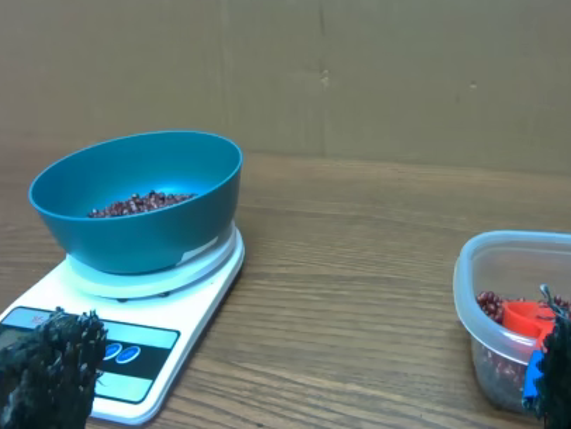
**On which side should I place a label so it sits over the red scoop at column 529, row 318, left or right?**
right

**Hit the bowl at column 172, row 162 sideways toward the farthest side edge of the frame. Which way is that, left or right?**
right

